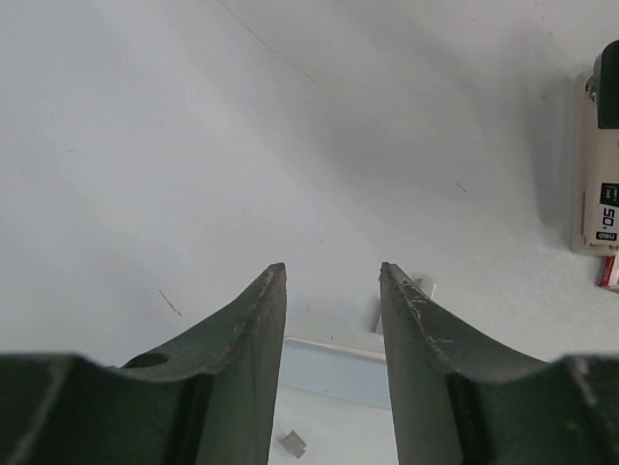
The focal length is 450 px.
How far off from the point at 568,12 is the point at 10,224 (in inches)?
18.85

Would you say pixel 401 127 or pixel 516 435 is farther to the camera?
pixel 401 127

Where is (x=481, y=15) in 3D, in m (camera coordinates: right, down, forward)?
(0.143, -0.181, 0.360)

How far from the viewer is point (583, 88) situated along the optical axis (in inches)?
13.40

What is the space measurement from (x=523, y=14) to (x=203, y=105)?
0.276 m

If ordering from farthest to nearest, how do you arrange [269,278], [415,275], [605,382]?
[415,275] > [269,278] > [605,382]

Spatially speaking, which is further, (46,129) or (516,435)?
(46,129)

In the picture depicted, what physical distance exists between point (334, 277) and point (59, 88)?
26.4 cm

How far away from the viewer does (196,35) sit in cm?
36.6

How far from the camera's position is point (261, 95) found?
35.8 cm

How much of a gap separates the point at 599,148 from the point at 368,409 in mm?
248

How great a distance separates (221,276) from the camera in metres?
0.341

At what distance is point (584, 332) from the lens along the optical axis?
0.326m

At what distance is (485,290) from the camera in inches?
13.10

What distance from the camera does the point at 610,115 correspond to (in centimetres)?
29.4

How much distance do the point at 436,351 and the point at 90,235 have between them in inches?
12.83

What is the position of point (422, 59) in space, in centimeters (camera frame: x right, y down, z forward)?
(9.2, -14.1, 35.7)

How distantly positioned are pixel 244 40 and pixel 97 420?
1.199ft

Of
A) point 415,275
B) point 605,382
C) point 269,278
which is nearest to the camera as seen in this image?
point 605,382

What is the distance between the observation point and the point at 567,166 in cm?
34.3

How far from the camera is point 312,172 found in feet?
1.143

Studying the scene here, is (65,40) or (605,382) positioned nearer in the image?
(605,382)

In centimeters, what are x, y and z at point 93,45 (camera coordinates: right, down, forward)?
(-17.4, -15.1, 36.7)
